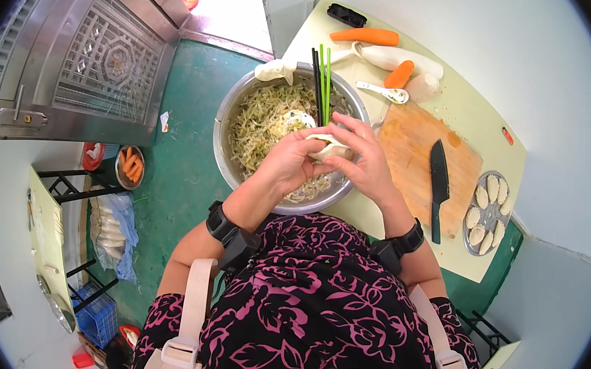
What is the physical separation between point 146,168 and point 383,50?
58.64 inches

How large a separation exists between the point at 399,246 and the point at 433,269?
86 mm

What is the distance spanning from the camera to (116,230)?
113.7 cm

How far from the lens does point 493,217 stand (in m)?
0.54

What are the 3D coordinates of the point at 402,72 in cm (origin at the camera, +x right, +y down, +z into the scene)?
(25.6, -26.9, 42.8)

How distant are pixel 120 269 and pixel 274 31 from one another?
195.1 centimetres

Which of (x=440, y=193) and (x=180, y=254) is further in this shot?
(x=440, y=193)

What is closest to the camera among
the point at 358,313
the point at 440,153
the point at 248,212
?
the point at 358,313

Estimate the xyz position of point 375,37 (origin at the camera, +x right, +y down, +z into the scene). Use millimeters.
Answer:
(222, -405, 470)

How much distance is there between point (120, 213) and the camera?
1.11 metres

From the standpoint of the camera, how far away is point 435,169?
0.51m

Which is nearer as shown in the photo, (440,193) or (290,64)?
(290,64)

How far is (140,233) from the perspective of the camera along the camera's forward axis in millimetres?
1275

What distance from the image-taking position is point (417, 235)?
0.30m

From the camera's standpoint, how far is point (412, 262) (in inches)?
11.99

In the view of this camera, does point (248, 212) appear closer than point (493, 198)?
Yes

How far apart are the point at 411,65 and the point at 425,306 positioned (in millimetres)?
476

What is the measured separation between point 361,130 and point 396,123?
28.1 cm

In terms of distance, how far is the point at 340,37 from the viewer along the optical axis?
1.590 feet

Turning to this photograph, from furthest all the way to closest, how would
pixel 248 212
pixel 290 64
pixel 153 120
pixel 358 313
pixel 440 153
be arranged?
1. pixel 153 120
2. pixel 440 153
3. pixel 290 64
4. pixel 248 212
5. pixel 358 313

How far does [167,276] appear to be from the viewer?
0.26 meters

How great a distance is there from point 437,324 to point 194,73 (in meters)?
1.59

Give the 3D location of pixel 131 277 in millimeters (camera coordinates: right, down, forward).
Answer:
(-1346, 766, 1289)
